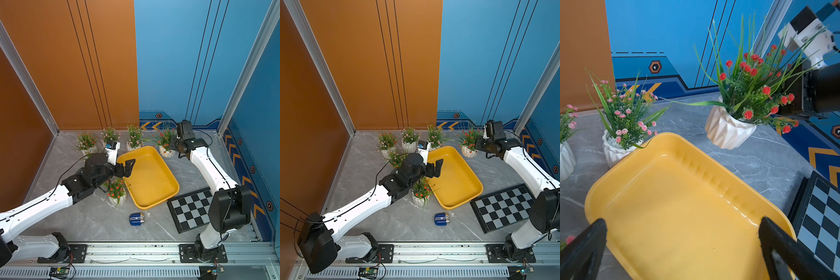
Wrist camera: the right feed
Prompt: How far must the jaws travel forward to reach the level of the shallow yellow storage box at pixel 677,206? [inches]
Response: That'd be 7.6 in.

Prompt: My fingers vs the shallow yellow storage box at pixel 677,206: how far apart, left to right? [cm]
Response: For the shallow yellow storage box at pixel 677,206: 1.4 cm to the left.

